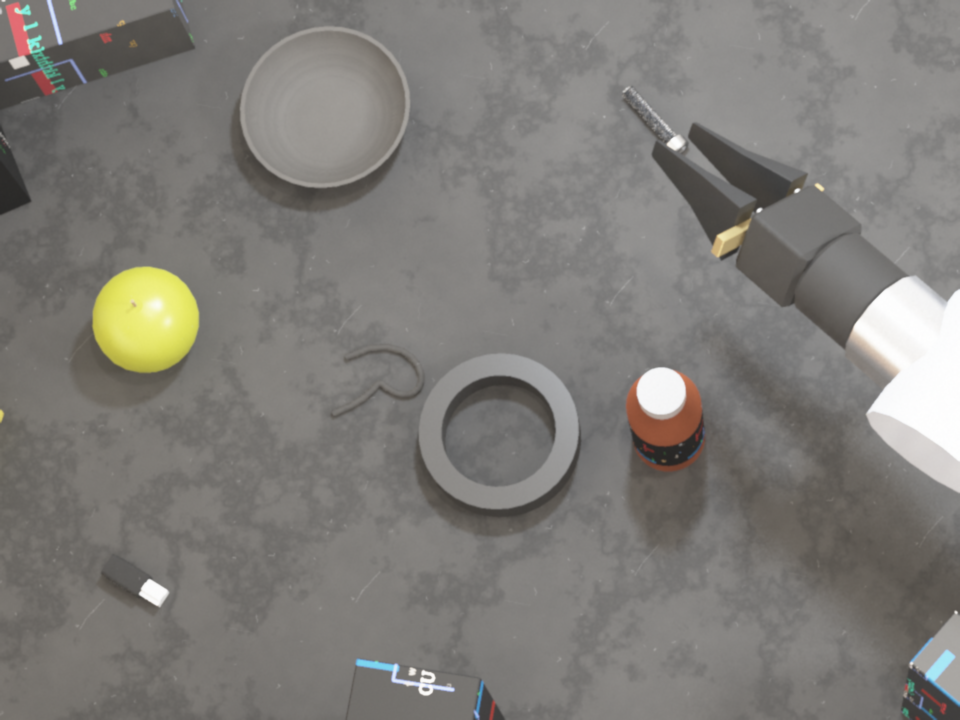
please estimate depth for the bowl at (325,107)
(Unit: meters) 2.09 m
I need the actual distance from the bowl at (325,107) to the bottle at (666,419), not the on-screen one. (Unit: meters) 0.36 m
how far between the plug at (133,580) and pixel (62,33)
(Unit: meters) 0.37 m
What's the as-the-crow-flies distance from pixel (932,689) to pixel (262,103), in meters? 0.63 m
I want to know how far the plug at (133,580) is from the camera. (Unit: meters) 2.00 m
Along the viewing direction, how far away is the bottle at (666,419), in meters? 1.90 m
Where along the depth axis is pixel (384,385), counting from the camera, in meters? 2.03 m
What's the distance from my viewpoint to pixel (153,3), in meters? 2.04 m
